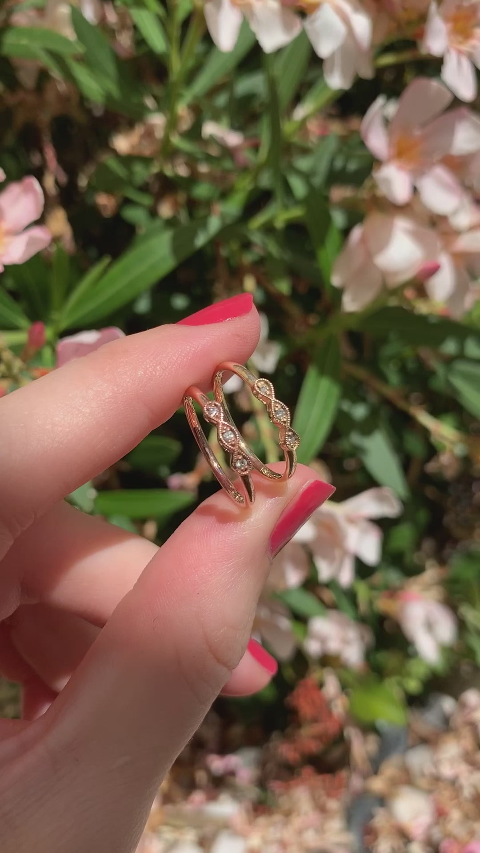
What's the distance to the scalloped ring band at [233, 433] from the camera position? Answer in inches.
4.2 inches
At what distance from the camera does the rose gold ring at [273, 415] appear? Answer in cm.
11.3 centimeters
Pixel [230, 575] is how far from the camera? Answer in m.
0.111 meters
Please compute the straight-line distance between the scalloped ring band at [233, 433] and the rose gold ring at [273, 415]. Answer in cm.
0.9 centimeters
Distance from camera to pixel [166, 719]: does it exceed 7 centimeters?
yep
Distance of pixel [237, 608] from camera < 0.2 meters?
yep
